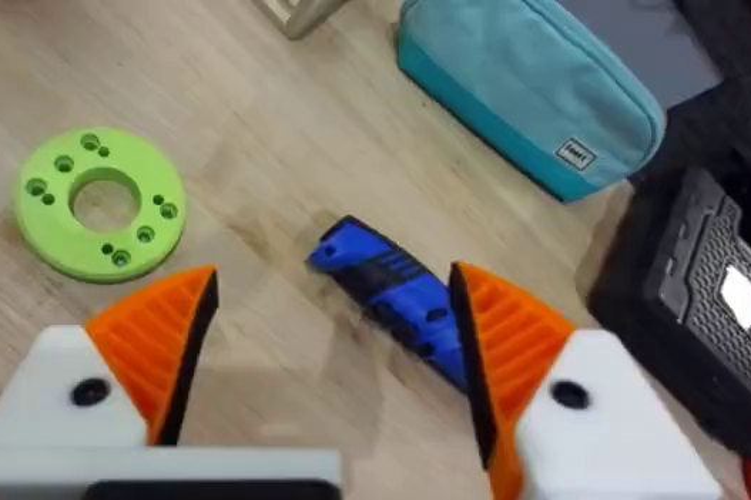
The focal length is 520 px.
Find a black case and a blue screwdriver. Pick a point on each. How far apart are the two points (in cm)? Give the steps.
Black case: at (713, 301), depth ≈ 42.6 cm
Blue screwdriver: at (392, 291), depth ≈ 33.5 cm
Gap across the image ≈ 27.6 cm
Depth gap = 42.6 - 33.5 = 9.1 cm
Total distance = sqrt(gap across the image^2 + depth gap^2) = sqrt(27.6^2 + 9.1^2) = 29.1 cm
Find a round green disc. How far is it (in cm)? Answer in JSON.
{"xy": [103, 202], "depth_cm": 30.5}
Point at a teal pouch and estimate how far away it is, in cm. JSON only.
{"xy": [527, 86], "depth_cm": 39.6}
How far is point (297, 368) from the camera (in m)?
0.336
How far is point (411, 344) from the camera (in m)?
0.351
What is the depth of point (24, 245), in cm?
28.7
